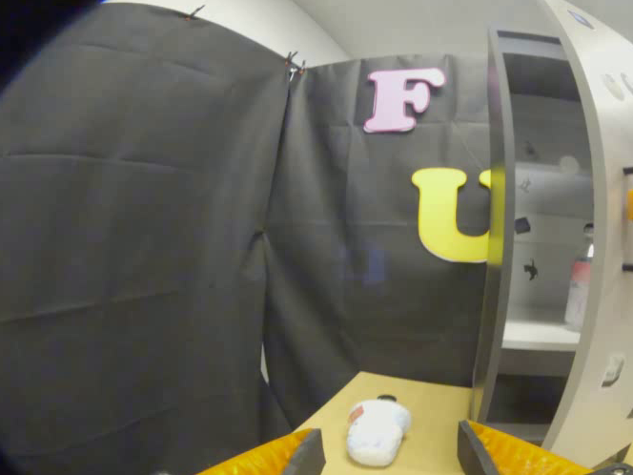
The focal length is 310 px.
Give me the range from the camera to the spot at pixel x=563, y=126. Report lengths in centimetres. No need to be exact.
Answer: 22 centimetres
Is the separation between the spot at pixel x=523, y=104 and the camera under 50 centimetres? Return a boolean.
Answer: true
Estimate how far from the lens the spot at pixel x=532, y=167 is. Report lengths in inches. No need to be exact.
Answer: 10 inches
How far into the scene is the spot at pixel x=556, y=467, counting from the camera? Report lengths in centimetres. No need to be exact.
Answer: 5 centimetres
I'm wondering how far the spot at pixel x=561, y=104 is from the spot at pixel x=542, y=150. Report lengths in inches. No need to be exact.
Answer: 3 inches
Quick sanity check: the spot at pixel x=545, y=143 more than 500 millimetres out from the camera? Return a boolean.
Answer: false
